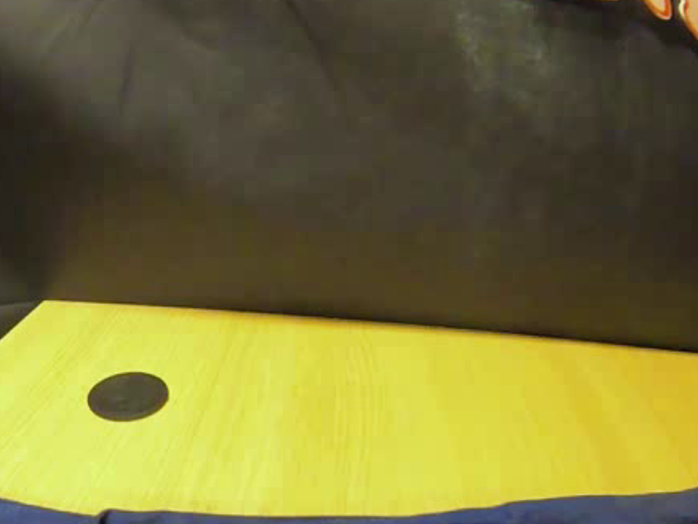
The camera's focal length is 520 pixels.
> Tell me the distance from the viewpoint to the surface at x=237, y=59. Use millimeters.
321mm
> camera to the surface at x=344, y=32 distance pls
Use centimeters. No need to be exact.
32cm
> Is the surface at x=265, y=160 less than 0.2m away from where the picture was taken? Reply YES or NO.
NO
